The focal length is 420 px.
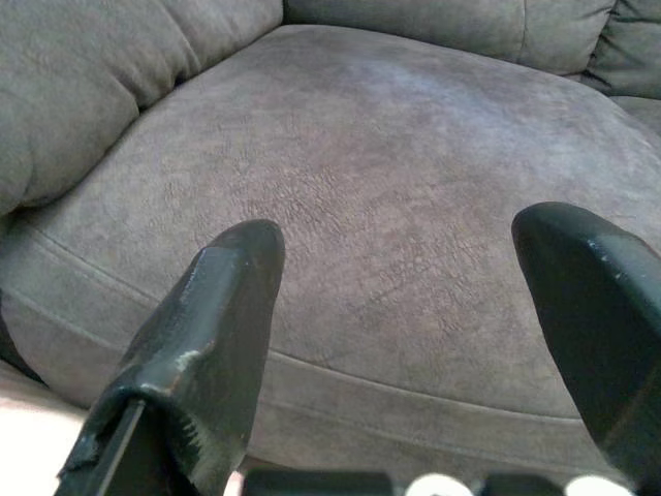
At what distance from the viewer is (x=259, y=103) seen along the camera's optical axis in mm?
327

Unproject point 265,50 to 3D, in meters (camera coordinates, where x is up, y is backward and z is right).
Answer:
(0.195, -0.432, -0.067)

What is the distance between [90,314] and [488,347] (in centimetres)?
23.5

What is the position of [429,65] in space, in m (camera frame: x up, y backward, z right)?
(0.181, -0.438, 0.104)

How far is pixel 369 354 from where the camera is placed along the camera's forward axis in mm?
240

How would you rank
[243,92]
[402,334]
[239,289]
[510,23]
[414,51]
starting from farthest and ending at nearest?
[510,23], [414,51], [243,92], [402,334], [239,289]

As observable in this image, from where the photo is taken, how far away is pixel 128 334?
0.821ft

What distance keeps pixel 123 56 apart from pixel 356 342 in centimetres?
24.6

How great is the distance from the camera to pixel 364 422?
25.7 cm

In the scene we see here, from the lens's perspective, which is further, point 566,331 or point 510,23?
point 510,23

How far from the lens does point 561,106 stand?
40.6cm

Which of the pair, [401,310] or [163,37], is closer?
[401,310]

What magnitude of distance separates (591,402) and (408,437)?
0.689ft

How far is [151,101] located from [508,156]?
275 millimetres

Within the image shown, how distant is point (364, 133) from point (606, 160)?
203mm

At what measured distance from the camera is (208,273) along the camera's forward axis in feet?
0.215

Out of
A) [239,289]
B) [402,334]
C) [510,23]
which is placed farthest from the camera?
[510,23]

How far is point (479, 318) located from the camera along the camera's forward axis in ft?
0.788

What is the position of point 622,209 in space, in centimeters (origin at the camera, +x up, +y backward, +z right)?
(2.0, -29.6, 20.8)

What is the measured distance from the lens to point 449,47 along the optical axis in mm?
574

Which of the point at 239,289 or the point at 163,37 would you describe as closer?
the point at 239,289

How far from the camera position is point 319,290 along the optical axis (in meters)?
0.241

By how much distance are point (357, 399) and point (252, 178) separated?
6.03 inches
